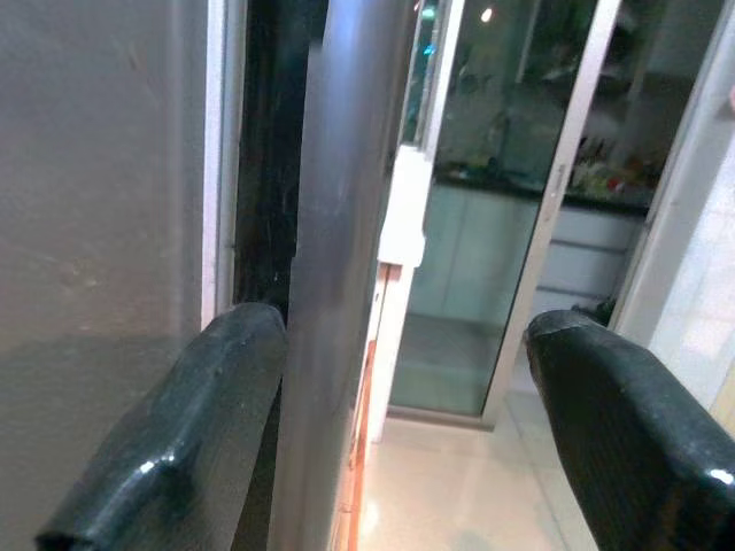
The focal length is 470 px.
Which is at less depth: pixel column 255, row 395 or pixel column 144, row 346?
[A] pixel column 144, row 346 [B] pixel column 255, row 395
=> [B]
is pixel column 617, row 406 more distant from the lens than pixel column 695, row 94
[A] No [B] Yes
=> [A]
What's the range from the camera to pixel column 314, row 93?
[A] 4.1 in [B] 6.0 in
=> [A]
